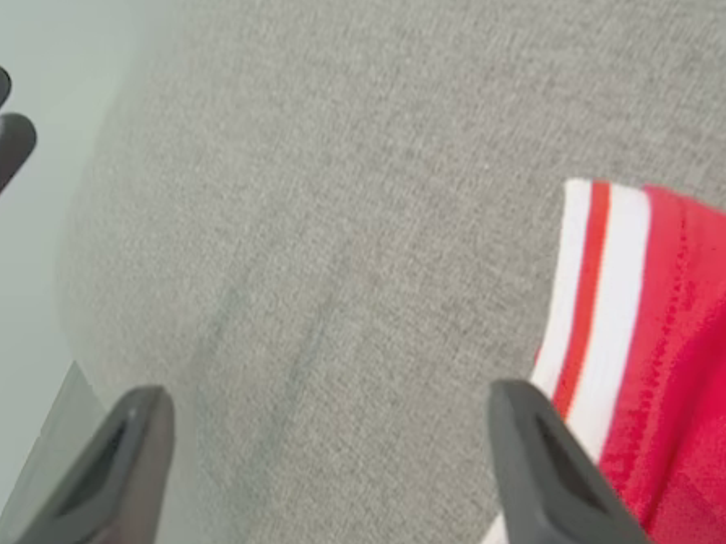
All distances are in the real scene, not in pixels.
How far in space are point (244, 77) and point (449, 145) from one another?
0.578 feet

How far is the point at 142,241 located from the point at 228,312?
0.387 feet

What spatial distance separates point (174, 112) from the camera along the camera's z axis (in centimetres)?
48.2

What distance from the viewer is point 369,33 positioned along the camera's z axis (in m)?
0.354

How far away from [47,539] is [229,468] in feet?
0.859

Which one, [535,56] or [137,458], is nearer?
[137,458]

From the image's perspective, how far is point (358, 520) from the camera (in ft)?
0.864

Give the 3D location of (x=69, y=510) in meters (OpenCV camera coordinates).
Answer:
(-0.031, 0.025, 0.081)

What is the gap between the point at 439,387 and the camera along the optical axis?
253 millimetres

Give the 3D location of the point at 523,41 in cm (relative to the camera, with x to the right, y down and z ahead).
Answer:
(5.3, -7.7, 28.1)

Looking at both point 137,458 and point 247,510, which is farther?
point 247,510

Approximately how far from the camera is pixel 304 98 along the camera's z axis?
0.374m

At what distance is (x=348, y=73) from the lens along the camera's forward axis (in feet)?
1.160

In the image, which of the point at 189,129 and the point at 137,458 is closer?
the point at 137,458

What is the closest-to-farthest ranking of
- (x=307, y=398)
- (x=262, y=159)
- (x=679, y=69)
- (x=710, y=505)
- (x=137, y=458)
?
(x=137, y=458), (x=710, y=505), (x=679, y=69), (x=307, y=398), (x=262, y=159)

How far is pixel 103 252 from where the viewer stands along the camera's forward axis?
19.46 inches

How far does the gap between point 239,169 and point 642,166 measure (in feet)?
0.713

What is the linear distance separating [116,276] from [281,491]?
0.218 meters

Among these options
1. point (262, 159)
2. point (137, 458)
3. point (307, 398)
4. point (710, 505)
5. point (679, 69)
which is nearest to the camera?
point (137, 458)

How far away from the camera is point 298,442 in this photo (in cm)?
29.9

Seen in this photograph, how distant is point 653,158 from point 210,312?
0.704 feet

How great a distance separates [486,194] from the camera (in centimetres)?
26.8

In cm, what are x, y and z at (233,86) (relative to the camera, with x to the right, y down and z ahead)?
(-7.0, -9.9, 43.5)
